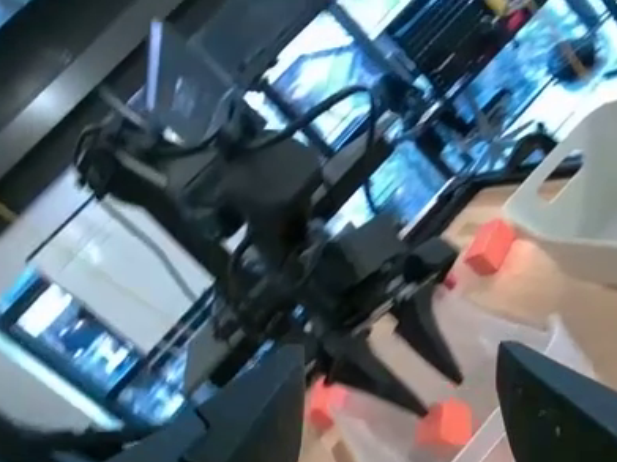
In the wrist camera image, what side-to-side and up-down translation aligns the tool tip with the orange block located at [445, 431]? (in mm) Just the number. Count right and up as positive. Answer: (52, -180)
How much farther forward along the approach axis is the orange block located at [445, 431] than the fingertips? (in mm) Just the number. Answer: 212
